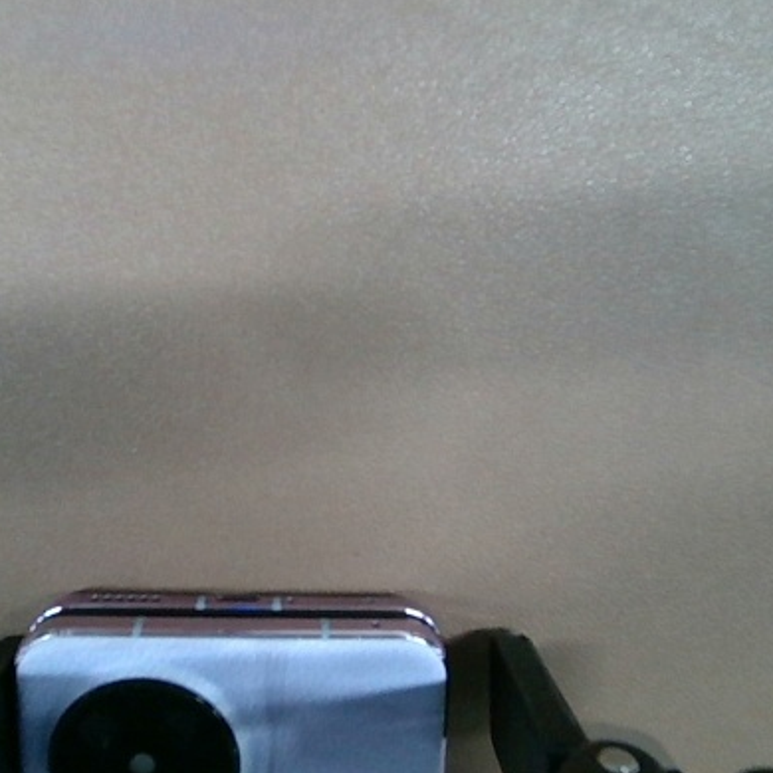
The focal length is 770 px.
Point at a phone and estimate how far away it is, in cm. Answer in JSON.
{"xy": [189, 716], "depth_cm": 12.4}
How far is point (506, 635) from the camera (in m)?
0.144
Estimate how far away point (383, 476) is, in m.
0.136
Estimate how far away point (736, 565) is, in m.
0.141
